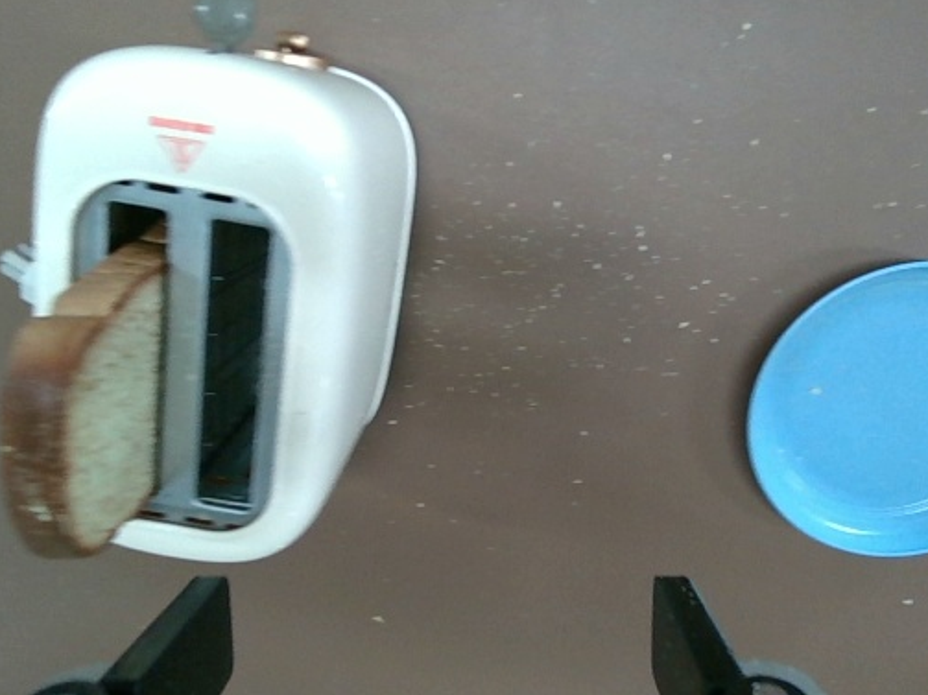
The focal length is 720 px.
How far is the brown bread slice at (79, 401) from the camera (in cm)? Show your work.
Physical size ≈ 10.2 cm
Edges: (70, 557), (87, 273)
Size in pixels = √((87 − 70)² + (557 − 273)²) = 285 px
Distance from the camera = focal length × physical size ÷ size in pixels = 720 × 10.2 ÷ 285 = 25.8 cm
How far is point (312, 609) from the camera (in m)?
0.522
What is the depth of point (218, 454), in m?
0.320
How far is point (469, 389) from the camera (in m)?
0.469
